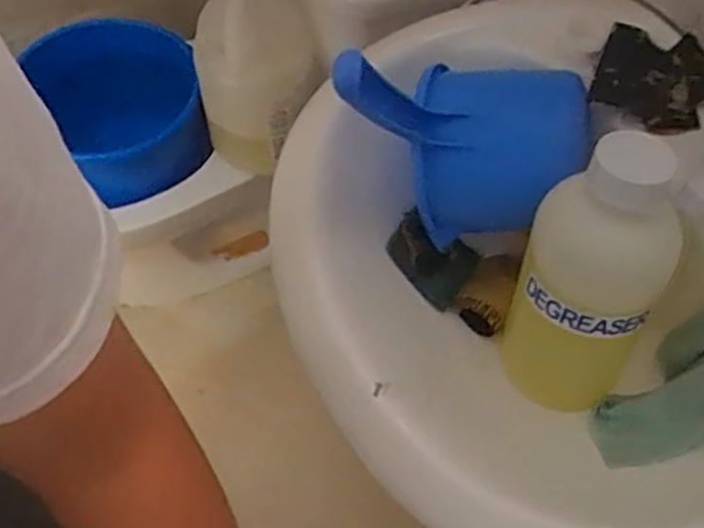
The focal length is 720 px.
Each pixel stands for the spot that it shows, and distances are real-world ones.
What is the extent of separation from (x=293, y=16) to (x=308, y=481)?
76.2 centimetres

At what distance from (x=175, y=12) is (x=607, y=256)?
3.244ft

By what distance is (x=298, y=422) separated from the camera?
126.2 centimetres

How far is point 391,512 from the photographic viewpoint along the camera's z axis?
3.928 feet

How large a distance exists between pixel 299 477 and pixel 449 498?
2.748 ft

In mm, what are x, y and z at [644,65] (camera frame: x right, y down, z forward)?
(237, -160, 564)

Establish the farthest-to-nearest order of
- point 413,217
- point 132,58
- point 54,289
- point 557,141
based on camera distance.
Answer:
point 132,58 > point 413,217 > point 557,141 > point 54,289

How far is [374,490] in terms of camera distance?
1217 millimetres

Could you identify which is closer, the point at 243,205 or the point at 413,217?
the point at 413,217

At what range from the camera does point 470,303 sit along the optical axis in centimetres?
59.3

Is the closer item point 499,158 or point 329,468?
point 499,158

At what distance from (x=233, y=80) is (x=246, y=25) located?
0.245 ft

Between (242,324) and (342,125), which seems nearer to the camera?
(342,125)

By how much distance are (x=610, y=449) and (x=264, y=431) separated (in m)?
0.841

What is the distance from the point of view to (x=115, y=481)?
362mm

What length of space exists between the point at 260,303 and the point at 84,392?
0.997 meters

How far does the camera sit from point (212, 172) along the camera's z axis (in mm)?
1057

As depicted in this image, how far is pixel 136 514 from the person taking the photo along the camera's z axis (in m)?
0.370

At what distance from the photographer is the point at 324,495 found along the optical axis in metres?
1.227

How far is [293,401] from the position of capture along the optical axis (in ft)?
4.172

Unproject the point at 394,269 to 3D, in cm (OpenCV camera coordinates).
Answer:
(3.4, 0.4, 57.1)

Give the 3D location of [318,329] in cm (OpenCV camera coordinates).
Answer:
(-2.2, 4.4, 48.6)

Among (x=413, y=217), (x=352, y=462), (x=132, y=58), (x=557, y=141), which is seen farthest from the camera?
(x=352, y=462)
